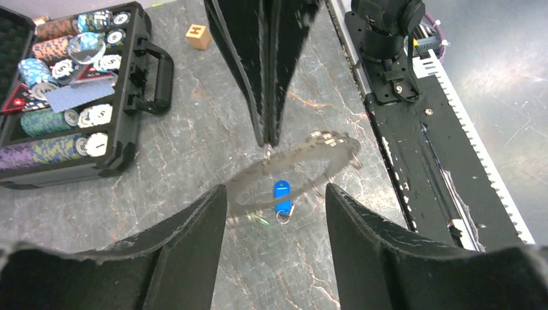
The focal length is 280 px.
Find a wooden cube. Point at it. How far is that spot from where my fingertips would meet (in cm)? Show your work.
Where the fingertips would meet: pixel (274, 191), depth ≈ 14.9 cm
Wooden cube: pixel (198, 35), depth ≈ 49.9 cm
Forward = object depth - fingertip depth = 49.9 - 14.9 = 35.0 cm
Right of the fingertips ≈ -14.1 cm
Down from the fingertips ≈ -23.4 cm
Total distance = sqrt(forward^2 + right^2 + down^2) = sqrt(35.0^2 + (-14.1)^2 + (-23.4)^2) = 44.4 cm
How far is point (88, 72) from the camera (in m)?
0.455
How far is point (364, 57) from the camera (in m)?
0.453
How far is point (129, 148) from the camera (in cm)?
42.3
